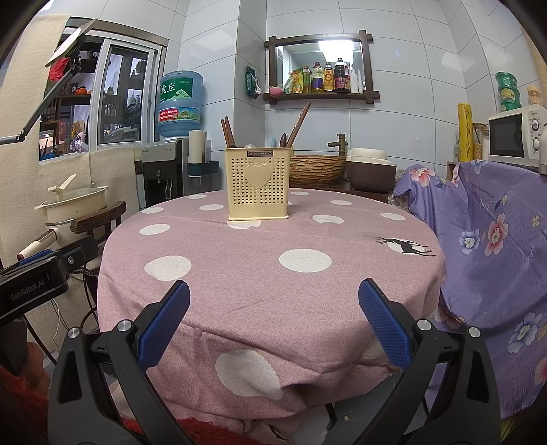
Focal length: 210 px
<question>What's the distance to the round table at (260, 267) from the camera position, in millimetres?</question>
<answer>263 millimetres</answer>
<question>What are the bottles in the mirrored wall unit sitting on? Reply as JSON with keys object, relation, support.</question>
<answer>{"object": "bottles", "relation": "on", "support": "wooden shelf"}</answer>
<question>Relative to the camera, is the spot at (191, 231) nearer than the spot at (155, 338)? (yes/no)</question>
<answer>no</answer>
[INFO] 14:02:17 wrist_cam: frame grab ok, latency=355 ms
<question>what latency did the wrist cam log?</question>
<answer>The wrist cam logged a latency of 355 ms.</answer>
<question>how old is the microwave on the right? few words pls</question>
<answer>Can't tell from the photo.</answer>
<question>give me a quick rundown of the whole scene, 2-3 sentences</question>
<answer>A kitchen-like room with a big table under a pink cloth with pale spots, and a cream perforated bin standing on it. Behind it are light tiled walls with a shelf of bottles, a blue water jug by a window on the left, and a microwave and purple floral fabric on the right. Dark gripper fingers with blue pads show in the foreground.</answer>
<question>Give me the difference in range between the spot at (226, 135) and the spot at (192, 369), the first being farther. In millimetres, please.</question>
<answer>315 millimetres</answer>
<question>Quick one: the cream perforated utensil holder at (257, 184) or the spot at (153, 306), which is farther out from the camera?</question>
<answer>the cream perforated utensil holder at (257, 184)</answer>
